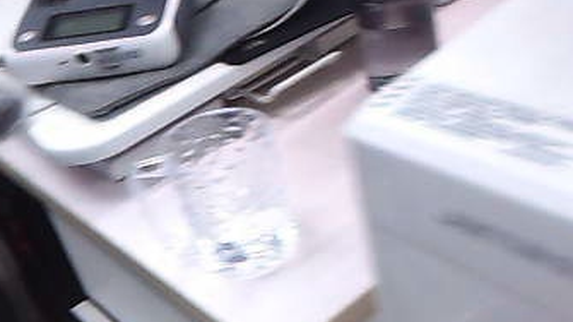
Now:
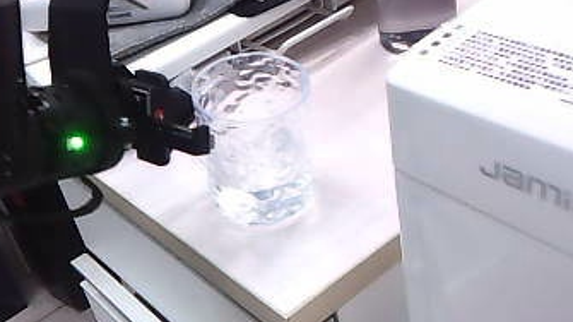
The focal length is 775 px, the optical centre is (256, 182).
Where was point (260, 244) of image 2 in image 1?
[250, 289]
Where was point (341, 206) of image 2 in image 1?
[330, 249]
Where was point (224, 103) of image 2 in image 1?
[212, 152]
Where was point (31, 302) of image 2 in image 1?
out of view
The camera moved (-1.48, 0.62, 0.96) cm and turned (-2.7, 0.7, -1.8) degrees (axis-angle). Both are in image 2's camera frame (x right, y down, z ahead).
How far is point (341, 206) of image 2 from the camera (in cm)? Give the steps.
In image 1: (330, 249)
Lens distortion: small
With the camera's turn undone = (330, 249) rotated by (2.7, -0.7, 1.8) degrees = (319, 214)
Disparity in x = 319 - 341 = -22 px
Pixels from centre = 319 - 256 = 63 px
Depth = (focal length * move right - pixels from centre * move ahead) / disparity = (775 * (-1.48) - 63 * 0.96) / (-22) = (-1147 - 60.48) / (-22) = -1207.48 / (-22) = 54.9 cm
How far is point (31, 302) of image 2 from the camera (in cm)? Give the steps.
In image 1: out of view, so can't triangulate
Depth ≈ 169.6 cm
